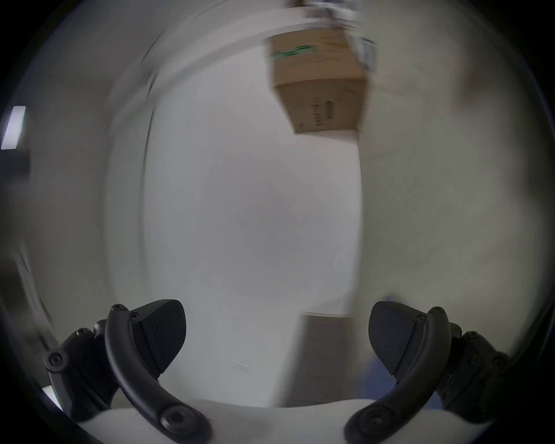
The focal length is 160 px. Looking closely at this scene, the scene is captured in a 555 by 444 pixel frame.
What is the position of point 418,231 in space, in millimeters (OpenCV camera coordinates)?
(419, 27, 372)

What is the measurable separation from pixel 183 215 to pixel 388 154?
1.838 metres

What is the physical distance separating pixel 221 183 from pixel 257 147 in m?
0.465

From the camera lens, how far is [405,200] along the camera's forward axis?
454 mm

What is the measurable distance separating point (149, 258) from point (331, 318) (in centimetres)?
241.9

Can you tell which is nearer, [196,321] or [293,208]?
[293,208]

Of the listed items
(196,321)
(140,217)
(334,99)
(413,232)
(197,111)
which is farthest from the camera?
(140,217)

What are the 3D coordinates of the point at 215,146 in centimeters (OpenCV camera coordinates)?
(-61.8, -75.7, 143.4)

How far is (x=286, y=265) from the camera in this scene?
130.6 cm

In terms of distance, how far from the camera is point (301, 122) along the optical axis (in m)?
1.019

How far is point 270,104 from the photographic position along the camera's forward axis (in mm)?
1247

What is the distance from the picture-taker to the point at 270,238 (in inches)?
52.36

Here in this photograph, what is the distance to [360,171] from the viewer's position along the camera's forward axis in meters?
1.082

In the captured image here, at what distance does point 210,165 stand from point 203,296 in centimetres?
139.9

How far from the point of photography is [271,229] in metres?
1.324

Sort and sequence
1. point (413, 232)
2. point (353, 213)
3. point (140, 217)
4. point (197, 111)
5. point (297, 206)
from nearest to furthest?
point (413, 232) < point (353, 213) < point (297, 206) < point (197, 111) < point (140, 217)

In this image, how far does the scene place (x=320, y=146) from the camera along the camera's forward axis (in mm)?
1162

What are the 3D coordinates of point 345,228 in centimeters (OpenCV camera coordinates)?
(50.6, 4.5, 115.6)

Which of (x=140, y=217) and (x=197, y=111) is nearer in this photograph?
(x=197, y=111)

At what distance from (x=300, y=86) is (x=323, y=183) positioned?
0.715 metres

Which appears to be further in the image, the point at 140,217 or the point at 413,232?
the point at 140,217

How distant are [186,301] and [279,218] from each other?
159.5cm

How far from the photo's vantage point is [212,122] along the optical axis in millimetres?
1437
